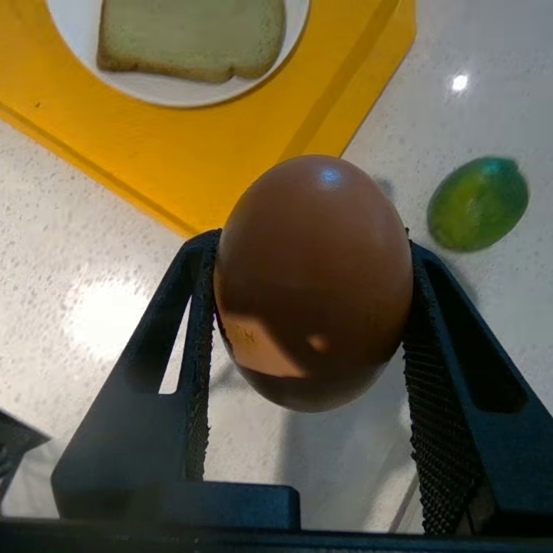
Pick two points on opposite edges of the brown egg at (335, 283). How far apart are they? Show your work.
Real span ~ 4.0 cm
Edge pixels: (214, 283), (412, 283)
Apparent span = 412 - 214 = 198 px
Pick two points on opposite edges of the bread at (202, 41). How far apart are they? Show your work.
Real span ~ 13.7 cm
Edge pixels: (98, 41), (282, 41)
Apparent span = 282 - 98 = 184 px
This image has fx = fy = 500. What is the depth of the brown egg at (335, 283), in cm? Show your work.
Depth = focal length * real span / apparent span = 500 * 4.0 / 198 = 10.1 cm
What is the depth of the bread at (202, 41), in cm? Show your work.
Depth = focal length * real span / apparent span = 500 * 13.7 / 184 = 37.2 cm
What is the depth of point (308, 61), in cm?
41.0
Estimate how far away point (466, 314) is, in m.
0.097
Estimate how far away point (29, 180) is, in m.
0.391
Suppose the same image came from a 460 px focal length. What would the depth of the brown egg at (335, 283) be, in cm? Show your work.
Depth = focal length * real span / apparent span = 460 * 4.0 / 198 = 9.3 cm
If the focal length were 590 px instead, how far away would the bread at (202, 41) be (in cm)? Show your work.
Depth = focal length * real span / apparent span = 590 * 13.7 / 184 = 43.9 cm
